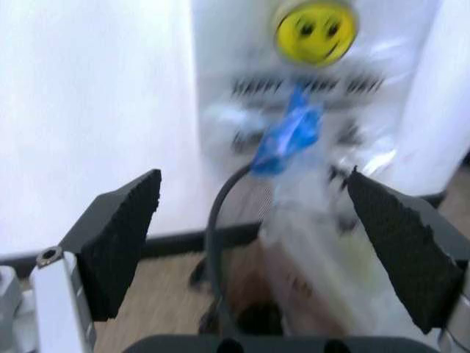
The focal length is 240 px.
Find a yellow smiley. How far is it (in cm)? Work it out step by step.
Location: (317, 32)
Endpoints: (275, 33), (355, 33)
Size in the image = 355 − 275 = 80 px
True size ≈ 10.8 cm
Distance from the camera = focal length × true size ÷ size in the image = 240 × 10.8 ÷ 80 = 32.4 cm
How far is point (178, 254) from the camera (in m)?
0.505
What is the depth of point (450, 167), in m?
0.591
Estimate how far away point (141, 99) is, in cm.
34.1
